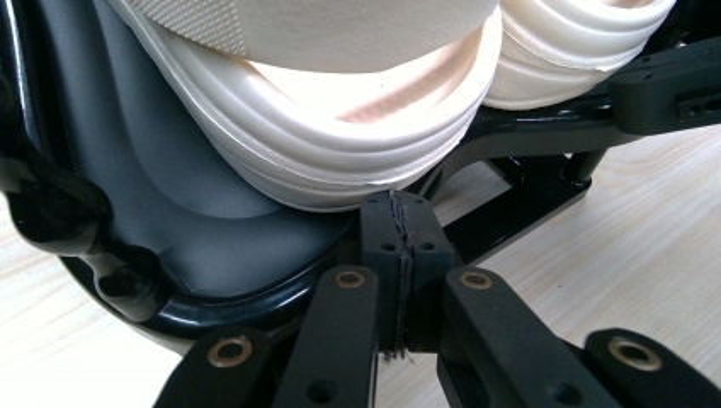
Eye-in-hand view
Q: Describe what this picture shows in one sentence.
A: A black gripper is close to white, ridged items that look like shoes on a glossy black rack, which stands on a pale wood-look surface.
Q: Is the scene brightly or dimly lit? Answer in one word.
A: Brightly
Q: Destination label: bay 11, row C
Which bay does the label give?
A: The label gives bay 11.
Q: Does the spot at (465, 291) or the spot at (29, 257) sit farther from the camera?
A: The more distant is the spot at (29, 257).
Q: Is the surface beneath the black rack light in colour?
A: Yes, the surface beneath the rack is light in colour.
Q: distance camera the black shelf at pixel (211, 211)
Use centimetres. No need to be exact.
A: Its depth is about 12 cm.
